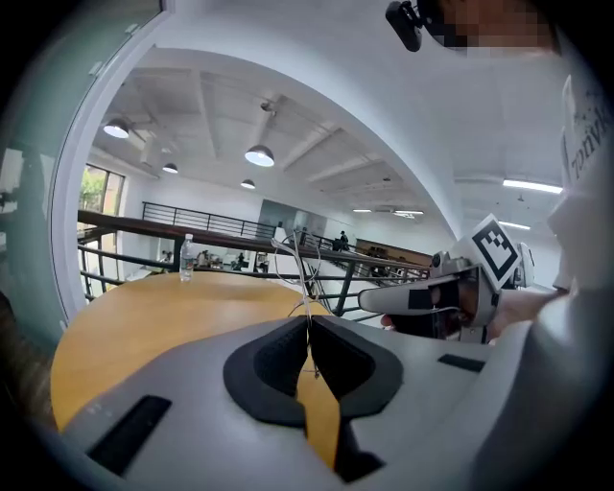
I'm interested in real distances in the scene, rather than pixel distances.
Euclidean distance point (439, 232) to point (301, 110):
19.2 ft
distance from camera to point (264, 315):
1.7 ft
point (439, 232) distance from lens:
14.0 ft
